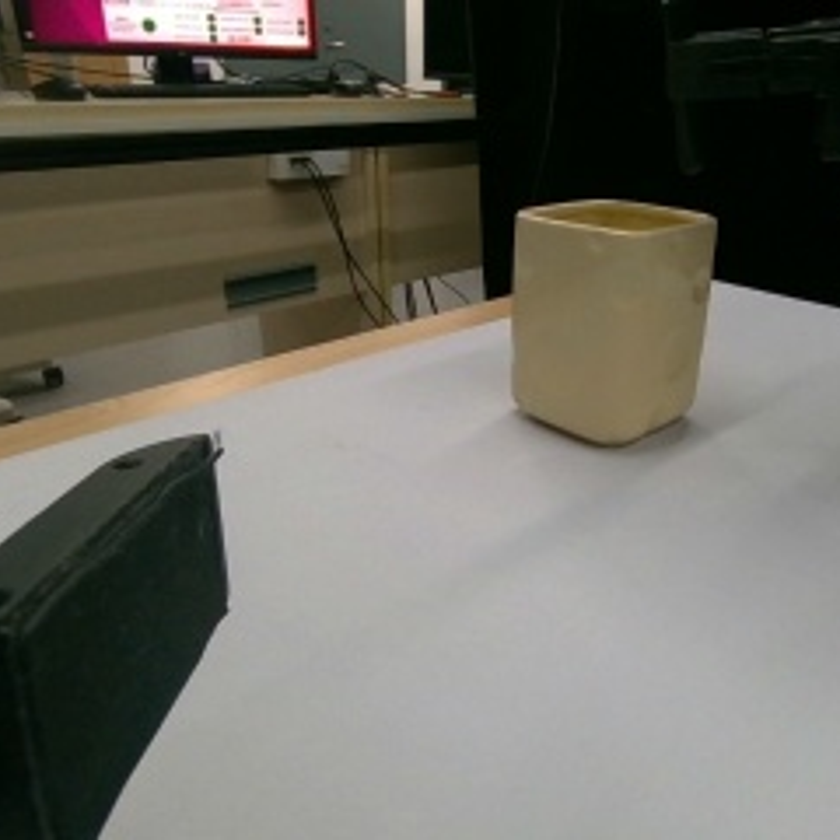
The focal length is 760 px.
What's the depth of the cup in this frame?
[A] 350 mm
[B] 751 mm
A

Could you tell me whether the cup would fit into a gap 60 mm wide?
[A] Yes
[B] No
B

